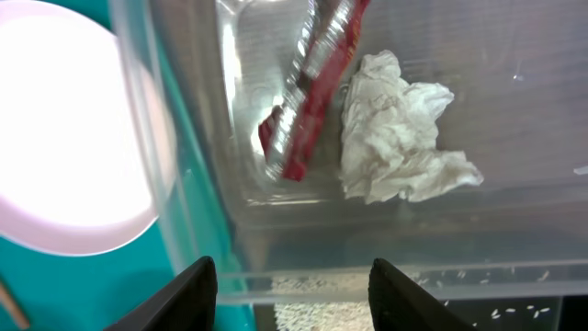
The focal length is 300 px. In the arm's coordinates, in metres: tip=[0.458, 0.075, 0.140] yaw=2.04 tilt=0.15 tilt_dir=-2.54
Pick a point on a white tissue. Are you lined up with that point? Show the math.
White tissue: pixel (395, 165)
Spot straight below the gripper: (295, 177)
Gap right in the image ~ 0.063 m
Gap up in the image ~ 0.007 m
Image right, in the arm's axes = (cos(yaw), sin(yaw)) = (cos(2.04), sin(2.04)) = (-0.452, 0.892)
Image up, in the arm's axes = (-sin(yaw), cos(yaw)) = (-0.892, -0.452)
Move = gap right * image right + gap up * image up = 0.063 * (-0.452, 0.892) + 0.007 * (-0.892, -0.452) = (-0.035, 0.053) m
New position = tip + move = (0.458, 0.075) + (-0.035, 0.053) = (0.423, 0.128) m
Length of the move = sqrt((-0.035)**2 + 0.053**2) = 0.064 m
Lined up (within 0.02 m)? 0.064 >= 0.02, so no
